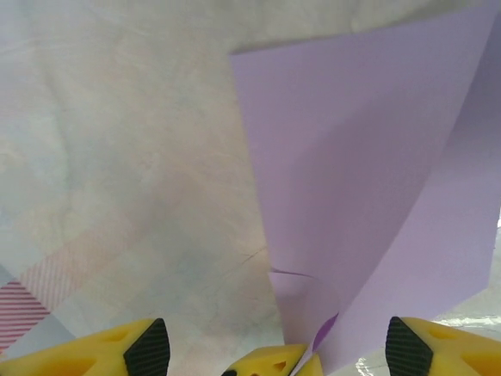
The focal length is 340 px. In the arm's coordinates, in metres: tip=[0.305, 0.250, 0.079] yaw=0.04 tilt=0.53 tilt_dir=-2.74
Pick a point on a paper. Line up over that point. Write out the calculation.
Paper: pixel (381, 129)
Going straight down, the gripper lands at: (355, 201)
Gap right in the picture ≈ 0.005 m
Gap up in the picture ≈ 0.034 m
Picture right, in the arm's axes = (cos(yaw), sin(yaw)) = (cos(0.04), sin(0.04)) = (0.999, 0.040)
Picture up, in the arm's axes = (-sin(yaw), cos(yaw)) = (-0.040, 0.999)
Move = gap right × picture right + gap up × picture up = 0.005 × (0.999, 0.040) + 0.034 × (-0.040, 0.999) = (0.004, 0.034) m
New position = tip + move = (0.305, 0.250) + (0.004, 0.034) = (0.309, 0.284) m
Distance to move = √(0.004² + 0.034²) = 0.034 m
Lined up before the move (within 0.02 m)? 0.034 ≥ 0.02, so no
